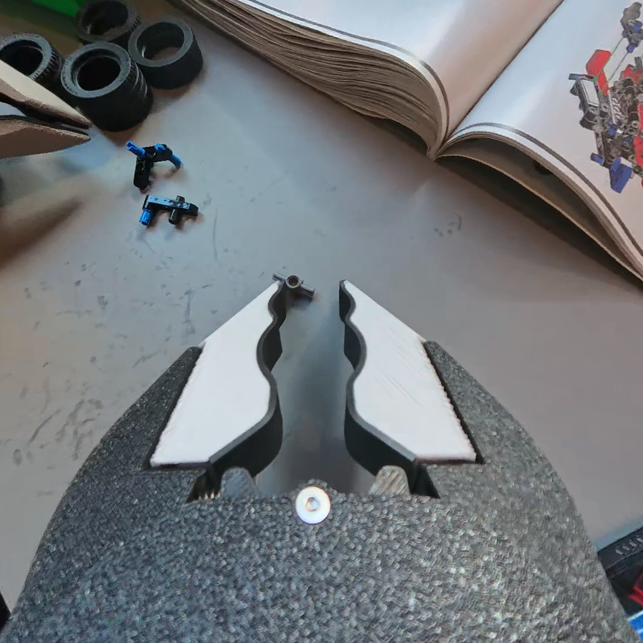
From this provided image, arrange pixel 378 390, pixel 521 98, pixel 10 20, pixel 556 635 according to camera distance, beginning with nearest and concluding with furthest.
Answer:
1. pixel 556 635
2. pixel 378 390
3. pixel 521 98
4. pixel 10 20

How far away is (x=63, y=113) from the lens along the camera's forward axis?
0.485ft

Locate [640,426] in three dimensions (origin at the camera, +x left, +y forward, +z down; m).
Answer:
(-0.145, 0.140, 0.048)

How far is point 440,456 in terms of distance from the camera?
0.065 m

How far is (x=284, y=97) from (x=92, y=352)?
0.190 m

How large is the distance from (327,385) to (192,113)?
0.619ft

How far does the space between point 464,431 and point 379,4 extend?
0.211 metres

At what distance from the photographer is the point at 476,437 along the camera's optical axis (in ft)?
0.226

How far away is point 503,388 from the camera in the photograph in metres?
0.145

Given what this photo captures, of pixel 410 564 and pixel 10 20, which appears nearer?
pixel 410 564

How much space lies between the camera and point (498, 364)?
5.81 inches

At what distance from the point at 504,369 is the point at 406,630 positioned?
0.437 feet

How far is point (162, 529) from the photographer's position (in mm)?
48

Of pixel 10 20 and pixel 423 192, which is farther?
pixel 10 20

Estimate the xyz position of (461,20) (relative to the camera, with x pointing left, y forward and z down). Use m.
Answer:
(-0.068, 0.143, -0.147)

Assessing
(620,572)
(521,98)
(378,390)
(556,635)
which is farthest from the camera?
(521,98)

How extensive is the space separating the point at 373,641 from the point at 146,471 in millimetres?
48

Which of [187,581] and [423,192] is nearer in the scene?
[187,581]

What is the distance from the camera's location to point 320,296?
158mm

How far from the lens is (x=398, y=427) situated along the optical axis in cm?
7.0

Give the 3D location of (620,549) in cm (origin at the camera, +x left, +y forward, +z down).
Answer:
(-12.0, 12.5, 9.1)

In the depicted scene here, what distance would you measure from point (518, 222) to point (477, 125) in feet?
0.180

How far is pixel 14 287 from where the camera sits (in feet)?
0.539
